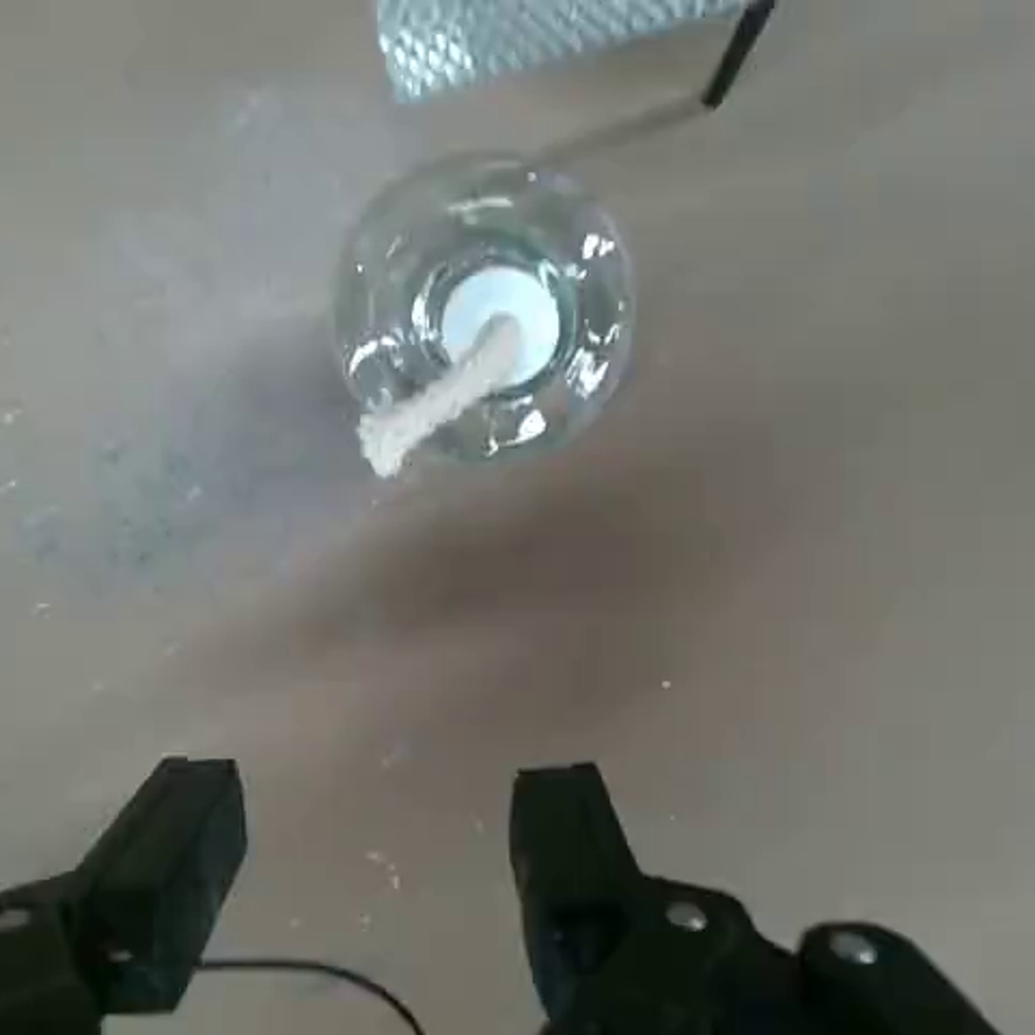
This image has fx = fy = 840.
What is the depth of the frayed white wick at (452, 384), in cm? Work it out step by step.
Physical span ≈ 3.9 cm
Edge pixels: (365, 456), (522, 328)
Span in pixels = √((522 - 365)² + (456 - 328)²) = 203 px
Depth = focal length × physical span / span in pixels = 840 × 3.9 / 203 = 16.1 cm
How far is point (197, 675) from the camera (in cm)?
28.5
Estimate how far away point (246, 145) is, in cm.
24.4
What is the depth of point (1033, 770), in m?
0.297
